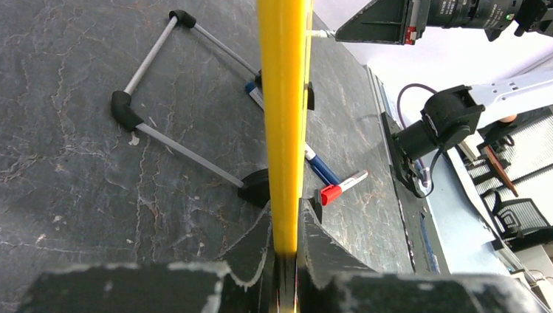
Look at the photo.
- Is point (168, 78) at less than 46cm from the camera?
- yes
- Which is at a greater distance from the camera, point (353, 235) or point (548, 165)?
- point (548, 165)
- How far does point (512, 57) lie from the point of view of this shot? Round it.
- approximately 79cm
